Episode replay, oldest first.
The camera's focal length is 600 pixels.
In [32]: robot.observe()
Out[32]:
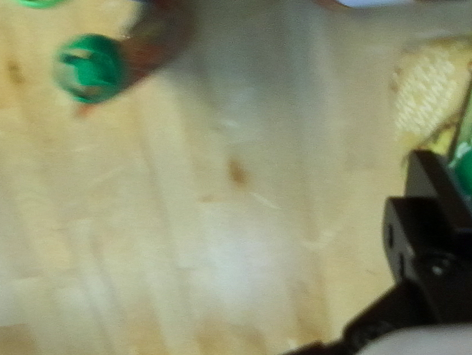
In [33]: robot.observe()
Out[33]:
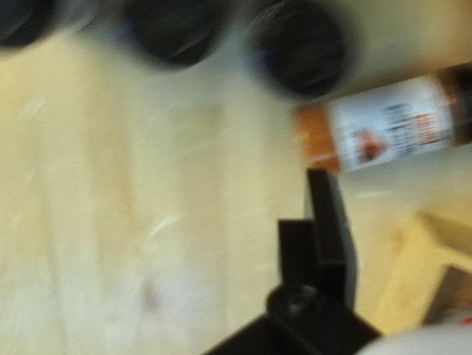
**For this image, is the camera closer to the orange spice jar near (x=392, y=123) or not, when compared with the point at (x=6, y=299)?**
yes

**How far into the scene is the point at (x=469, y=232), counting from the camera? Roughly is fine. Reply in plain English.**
Maybe 373 mm.

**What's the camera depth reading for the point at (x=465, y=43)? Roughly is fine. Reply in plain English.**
Its depth is about 347 mm.

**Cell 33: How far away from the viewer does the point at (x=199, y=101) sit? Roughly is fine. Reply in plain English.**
It's roughly 365 mm from the lens.

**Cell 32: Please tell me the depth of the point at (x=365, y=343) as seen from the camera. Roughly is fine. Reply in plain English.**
Around 108 mm.

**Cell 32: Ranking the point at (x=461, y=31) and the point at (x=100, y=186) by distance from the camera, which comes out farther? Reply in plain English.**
Farther: the point at (x=100, y=186)

